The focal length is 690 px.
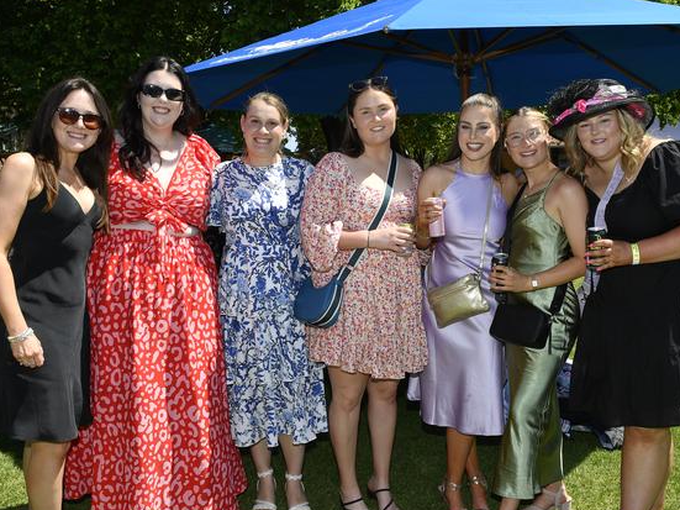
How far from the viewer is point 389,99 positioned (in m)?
3.63

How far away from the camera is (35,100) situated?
1505 cm

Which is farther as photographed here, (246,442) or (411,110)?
(411,110)

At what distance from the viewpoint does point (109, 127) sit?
11.0 feet

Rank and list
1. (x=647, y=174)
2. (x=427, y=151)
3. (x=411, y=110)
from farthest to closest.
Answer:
(x=427, y=151)
(x=411, y=110)
(x=647, y=174)

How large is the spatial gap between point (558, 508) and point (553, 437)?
1.84 ft

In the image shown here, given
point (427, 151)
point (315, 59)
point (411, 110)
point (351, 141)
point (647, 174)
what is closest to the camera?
point (647, 174)

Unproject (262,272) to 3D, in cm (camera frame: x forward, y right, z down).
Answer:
(364, -41, 9)

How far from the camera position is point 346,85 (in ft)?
19.9

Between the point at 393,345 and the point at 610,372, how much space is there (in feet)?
3.53

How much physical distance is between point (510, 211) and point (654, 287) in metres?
0.82

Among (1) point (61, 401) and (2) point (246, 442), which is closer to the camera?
(1) point (61, 401)

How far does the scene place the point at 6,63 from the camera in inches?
582

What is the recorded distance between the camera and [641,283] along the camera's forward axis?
3024 millimetres

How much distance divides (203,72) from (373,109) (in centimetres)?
107

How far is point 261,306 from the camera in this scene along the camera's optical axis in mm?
3643

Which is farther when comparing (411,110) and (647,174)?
(411,110)

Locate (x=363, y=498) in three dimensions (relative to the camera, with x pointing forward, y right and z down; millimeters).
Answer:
(4092, 139, 1434)

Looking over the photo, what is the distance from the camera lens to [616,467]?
447 cm

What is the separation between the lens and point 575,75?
232 inches

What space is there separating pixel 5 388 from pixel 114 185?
1.03 m

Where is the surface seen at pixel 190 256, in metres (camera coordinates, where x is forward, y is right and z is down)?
(3.46, -0.74, 0.01)

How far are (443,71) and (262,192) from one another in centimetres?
333
